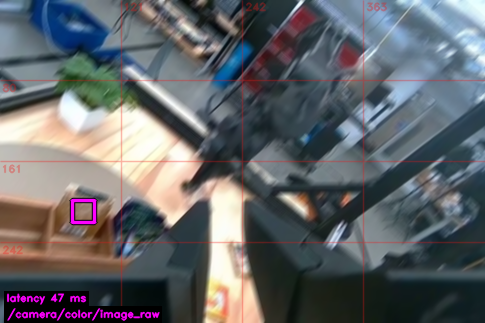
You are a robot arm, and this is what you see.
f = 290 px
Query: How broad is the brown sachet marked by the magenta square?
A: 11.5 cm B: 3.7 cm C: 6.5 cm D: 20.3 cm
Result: C
